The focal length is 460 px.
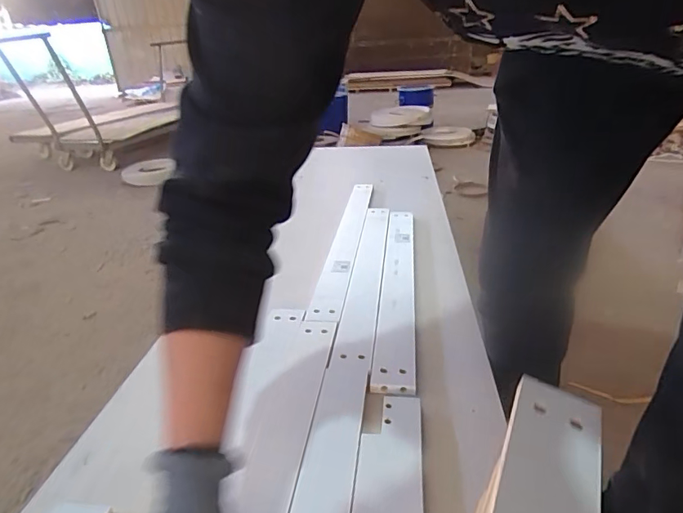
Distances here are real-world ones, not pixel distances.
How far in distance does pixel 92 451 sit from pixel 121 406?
7.6 cm

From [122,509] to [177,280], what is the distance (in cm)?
36.6

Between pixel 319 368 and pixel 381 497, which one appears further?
pixel 319 368

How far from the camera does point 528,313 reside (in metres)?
0.584

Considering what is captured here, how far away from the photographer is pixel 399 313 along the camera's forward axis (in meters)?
0.870

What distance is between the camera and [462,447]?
0.606m

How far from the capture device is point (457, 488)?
0.549 meters

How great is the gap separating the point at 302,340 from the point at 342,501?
34.1 centimetres

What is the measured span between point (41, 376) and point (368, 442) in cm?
106.2

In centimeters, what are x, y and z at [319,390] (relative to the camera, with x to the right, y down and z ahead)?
(-3.3, 20.2, 69.0)

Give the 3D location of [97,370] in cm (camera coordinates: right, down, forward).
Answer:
(-66.3, 31.0, 124.3)

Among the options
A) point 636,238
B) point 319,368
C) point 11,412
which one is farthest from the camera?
point 636,238

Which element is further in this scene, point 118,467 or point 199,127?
point 118,467

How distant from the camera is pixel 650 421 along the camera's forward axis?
19.72 inches

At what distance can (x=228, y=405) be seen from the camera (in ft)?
1.226

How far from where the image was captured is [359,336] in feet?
2.668

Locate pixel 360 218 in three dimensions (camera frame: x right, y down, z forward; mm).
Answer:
(58, -116, 1389)

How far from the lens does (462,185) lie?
237.2 cm

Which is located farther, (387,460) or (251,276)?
(387,460)

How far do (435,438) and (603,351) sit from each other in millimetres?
1150

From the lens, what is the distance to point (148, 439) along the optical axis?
64.0 cm

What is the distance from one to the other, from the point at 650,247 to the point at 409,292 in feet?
3.572

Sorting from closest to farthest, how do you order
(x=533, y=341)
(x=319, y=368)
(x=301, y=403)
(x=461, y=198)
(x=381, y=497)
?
(x=381, y=497)
(x=533, y=341)
(x=301, y=403)
(x=319, y=368)
(x=461, y=198)
